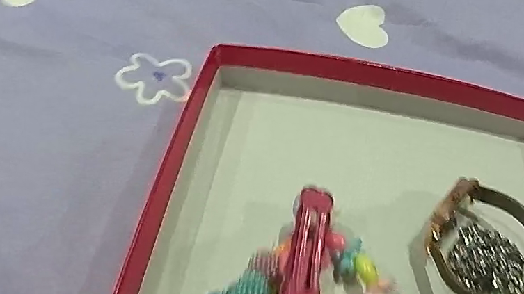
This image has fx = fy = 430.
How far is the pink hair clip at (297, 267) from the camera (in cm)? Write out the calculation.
Physical span ≈ 1.6 cm
Opposite edges: (280, 265), (321, 270)
Span in pixels = √((321 − 280)² + (270 − 265)²) = 41 px
Distance = focal length × physical span ÷ span in pixels = 430 × 1.6 ÷ 41 = 16.8 cm
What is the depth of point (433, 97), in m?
0.213
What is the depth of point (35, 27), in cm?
24.3
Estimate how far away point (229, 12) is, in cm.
25.6
